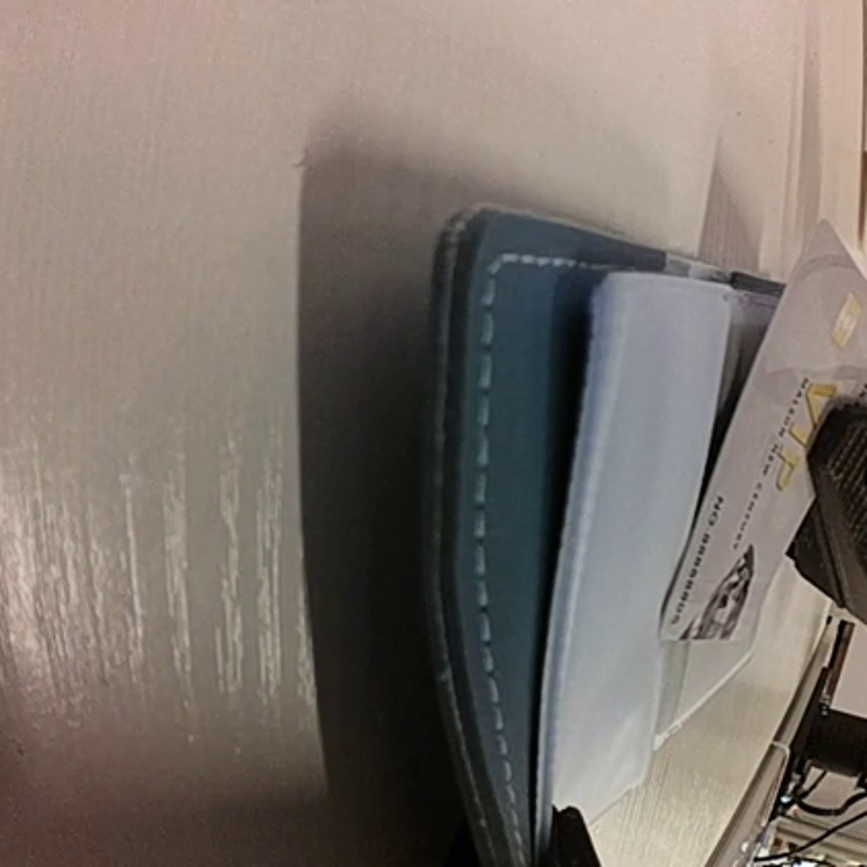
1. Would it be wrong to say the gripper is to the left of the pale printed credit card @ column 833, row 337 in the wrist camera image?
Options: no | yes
no
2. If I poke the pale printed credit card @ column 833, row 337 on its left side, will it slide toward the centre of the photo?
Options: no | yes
no
